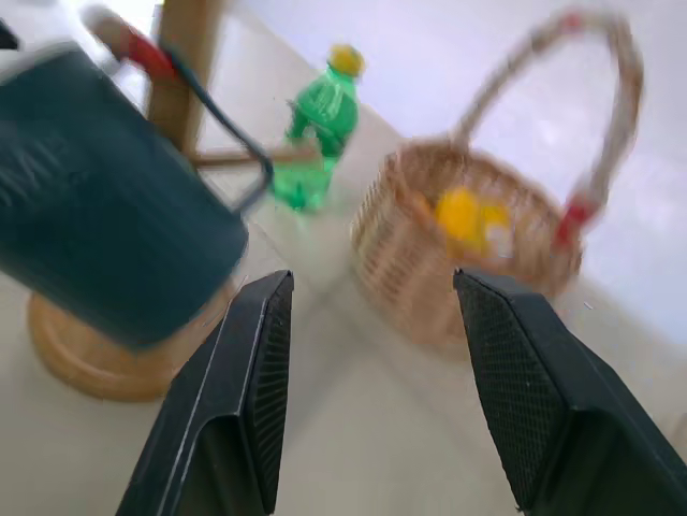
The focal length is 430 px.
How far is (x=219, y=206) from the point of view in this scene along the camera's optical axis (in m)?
0.189

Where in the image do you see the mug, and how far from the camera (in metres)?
(98,203), 0.144 metres

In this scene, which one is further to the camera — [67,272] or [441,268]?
[441,268]

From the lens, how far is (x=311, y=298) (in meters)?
0.365

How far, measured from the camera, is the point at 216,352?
0.067 m

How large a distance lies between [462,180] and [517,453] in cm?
39.8

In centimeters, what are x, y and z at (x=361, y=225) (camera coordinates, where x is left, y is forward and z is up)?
(-2.2, 39.4, 3.0)

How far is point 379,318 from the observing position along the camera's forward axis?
37.7 cm

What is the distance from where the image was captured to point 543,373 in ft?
0.205

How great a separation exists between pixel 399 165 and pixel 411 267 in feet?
0.324

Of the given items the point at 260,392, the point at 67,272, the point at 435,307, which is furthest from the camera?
the point at 435,307

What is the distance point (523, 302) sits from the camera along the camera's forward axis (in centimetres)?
7.5

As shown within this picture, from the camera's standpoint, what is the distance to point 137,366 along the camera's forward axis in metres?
0.249

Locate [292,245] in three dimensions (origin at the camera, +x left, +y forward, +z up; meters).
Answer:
(0.043, 0.404, 0.011)

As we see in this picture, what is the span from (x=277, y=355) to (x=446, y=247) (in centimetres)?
25.2

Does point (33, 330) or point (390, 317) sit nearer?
point (33, 330)

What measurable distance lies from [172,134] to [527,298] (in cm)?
17.1

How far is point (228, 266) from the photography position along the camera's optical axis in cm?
18.8
